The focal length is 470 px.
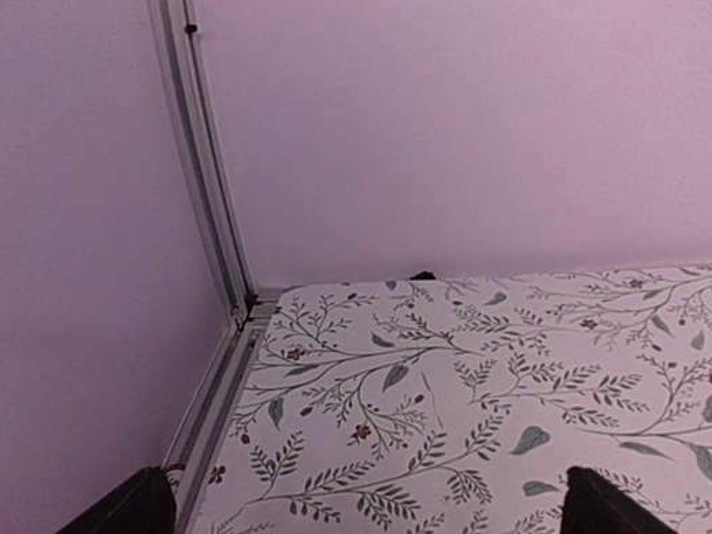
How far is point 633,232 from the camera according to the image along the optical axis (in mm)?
441

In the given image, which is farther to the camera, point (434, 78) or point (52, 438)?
point (434, 78)

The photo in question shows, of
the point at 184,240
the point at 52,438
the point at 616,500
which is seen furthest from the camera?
the point at 184,240

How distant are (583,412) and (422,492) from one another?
0.132 metres

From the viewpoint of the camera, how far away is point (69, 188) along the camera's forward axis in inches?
10.33

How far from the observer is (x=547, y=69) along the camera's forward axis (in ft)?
1.223

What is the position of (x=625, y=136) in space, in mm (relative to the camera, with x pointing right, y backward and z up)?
(263, -393, 128)

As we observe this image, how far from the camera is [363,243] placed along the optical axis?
1.587 feet

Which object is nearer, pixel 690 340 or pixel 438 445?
pixel 438 445

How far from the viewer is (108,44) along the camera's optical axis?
0.292 metres

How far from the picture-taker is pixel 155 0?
0.343m

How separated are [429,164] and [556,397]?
0.240m

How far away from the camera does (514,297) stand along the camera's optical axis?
42.7cm

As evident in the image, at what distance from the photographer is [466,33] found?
0.367 m

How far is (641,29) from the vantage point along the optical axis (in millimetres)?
338

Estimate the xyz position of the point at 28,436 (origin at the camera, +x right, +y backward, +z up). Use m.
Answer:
(-0.187, -0.209, -0.096)

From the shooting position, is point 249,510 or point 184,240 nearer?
point 249,510

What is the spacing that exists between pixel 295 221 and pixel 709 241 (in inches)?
18.59

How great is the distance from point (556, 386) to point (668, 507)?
0.128 meters

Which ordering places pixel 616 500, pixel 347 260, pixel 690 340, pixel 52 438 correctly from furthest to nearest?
pixel 347 260 > pixel 690 340 > pixel 52 438 > pixel 616 500

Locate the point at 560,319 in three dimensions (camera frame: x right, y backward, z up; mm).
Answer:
(183, -390, -47)

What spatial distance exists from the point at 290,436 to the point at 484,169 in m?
0.295

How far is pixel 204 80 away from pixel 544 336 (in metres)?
0.387
